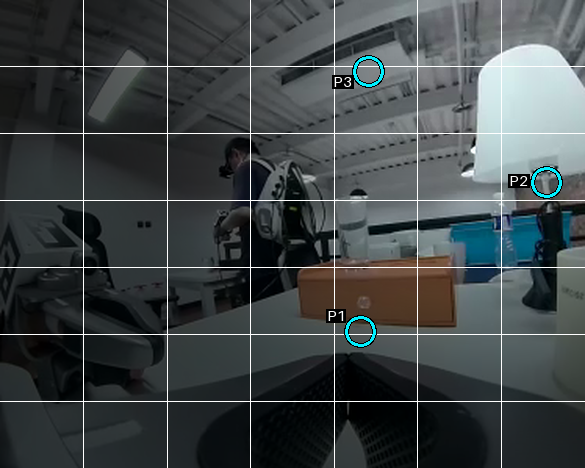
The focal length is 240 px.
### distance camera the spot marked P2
The depth is 0.214 m.

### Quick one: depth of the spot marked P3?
Estimated at 2.170 m.

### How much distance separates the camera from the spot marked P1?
It's 0.293 m away.

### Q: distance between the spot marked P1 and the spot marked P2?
About 0.351 m, straight-line.

